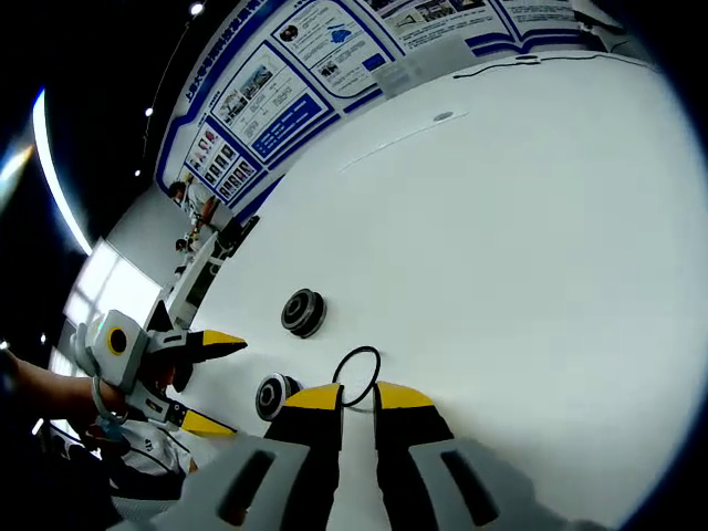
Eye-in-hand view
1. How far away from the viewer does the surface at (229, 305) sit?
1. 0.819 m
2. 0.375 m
2. 0.375 m
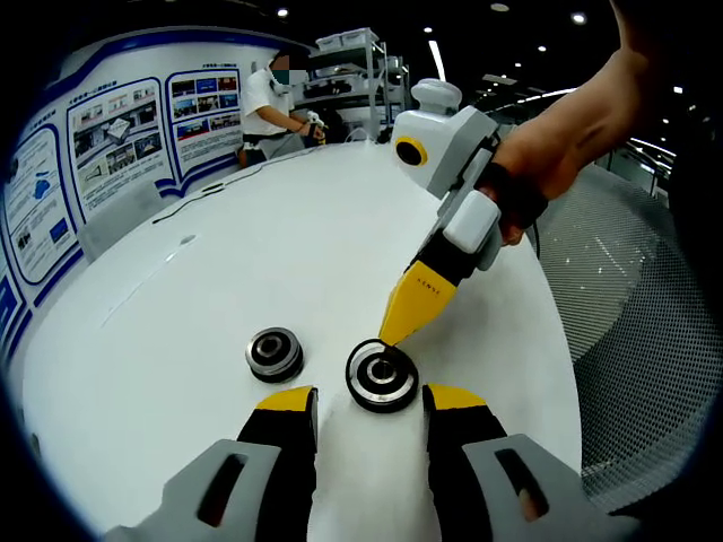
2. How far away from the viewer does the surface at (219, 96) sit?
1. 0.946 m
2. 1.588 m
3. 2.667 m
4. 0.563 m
2. 1.588 m
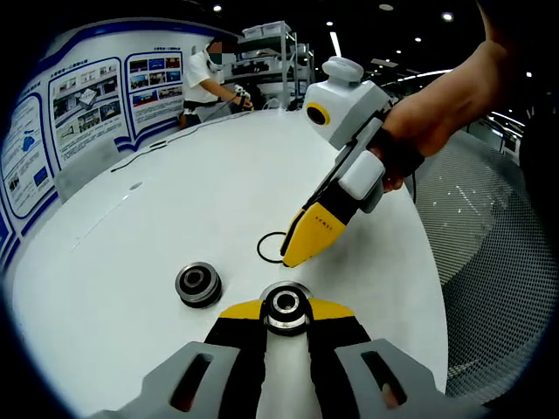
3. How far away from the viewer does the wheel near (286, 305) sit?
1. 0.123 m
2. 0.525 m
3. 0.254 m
1. 0.123 m
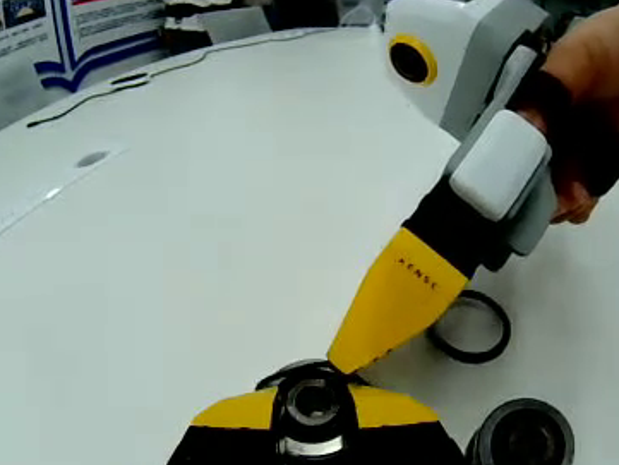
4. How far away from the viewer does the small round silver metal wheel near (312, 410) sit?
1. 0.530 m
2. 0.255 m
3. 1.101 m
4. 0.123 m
4. 0.123 m
